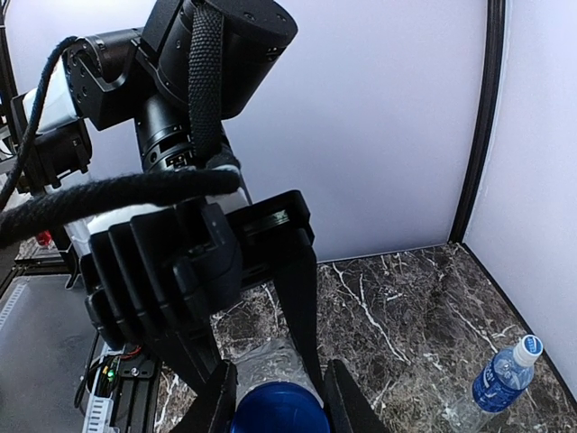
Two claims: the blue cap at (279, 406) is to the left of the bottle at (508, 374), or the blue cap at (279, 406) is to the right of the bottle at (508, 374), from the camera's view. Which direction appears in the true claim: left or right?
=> Left.
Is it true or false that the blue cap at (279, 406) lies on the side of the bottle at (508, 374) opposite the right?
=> True.
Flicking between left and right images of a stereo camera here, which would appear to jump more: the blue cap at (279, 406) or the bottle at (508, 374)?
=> The blue cap.
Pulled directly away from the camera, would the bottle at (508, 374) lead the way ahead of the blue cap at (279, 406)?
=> Yes.
